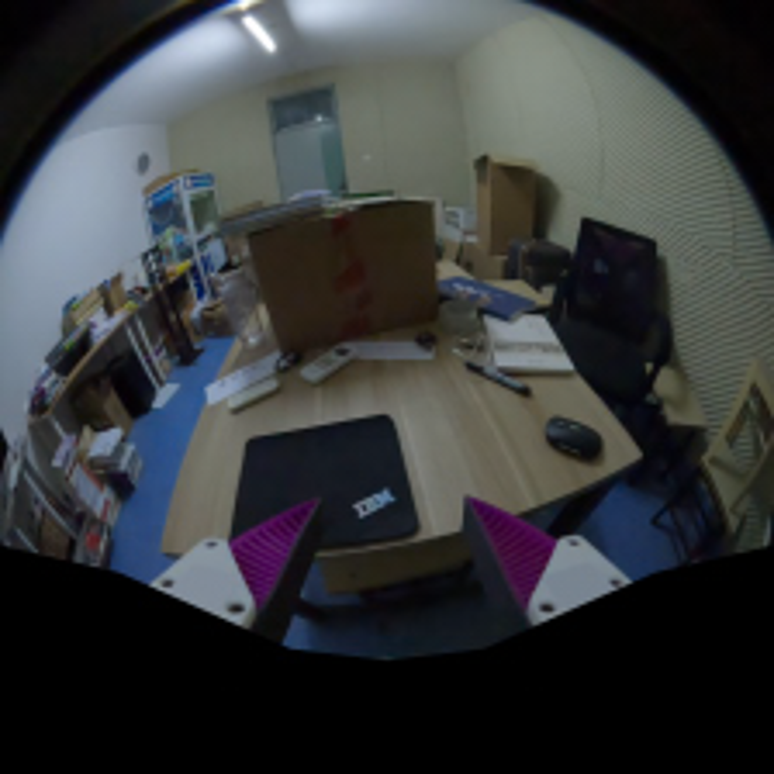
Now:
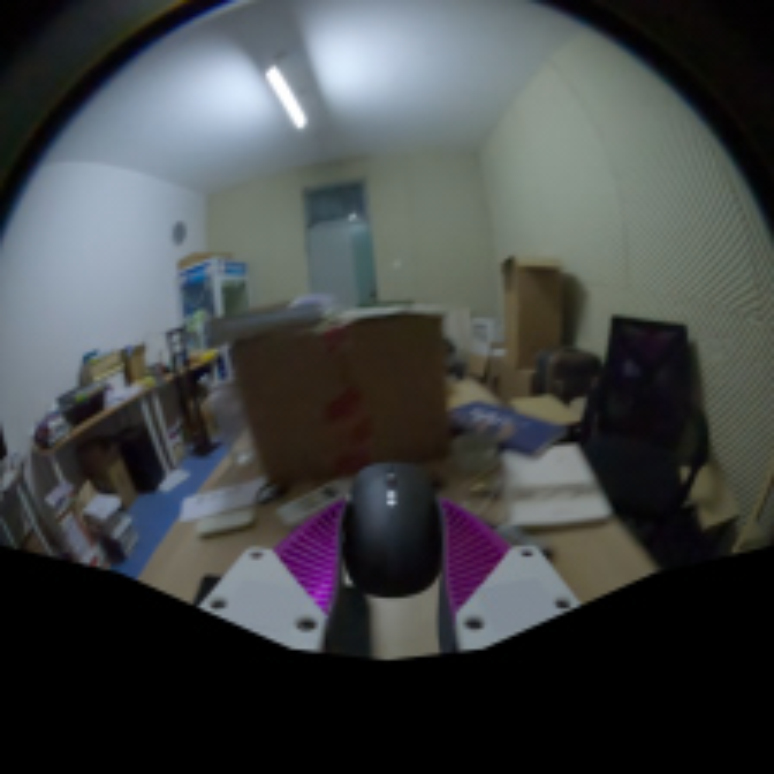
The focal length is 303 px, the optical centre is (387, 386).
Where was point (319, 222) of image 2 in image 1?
[285, 127]
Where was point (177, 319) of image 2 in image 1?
[148, 241]
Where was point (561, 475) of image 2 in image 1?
[533, 336]
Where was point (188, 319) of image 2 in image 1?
[159, 238]
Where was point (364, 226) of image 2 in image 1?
[333, 126]
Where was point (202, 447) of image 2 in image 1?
[187, 356]
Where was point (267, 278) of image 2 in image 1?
[235, 183]
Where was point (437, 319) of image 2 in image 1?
[430, 205]
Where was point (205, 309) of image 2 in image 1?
[174, 225]
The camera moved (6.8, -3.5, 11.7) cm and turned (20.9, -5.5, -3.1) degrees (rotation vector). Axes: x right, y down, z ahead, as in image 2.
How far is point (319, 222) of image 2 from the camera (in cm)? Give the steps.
Match in image 1: (285, 127)
Lens distortion: too large to triangulate
Depth by eye ≈ 340.2 cm
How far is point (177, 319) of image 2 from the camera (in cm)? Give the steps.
Match in image 1: (148, 241)
Lens distortion: too large to triangulate
Depth by eye ≈ 295.1 cm
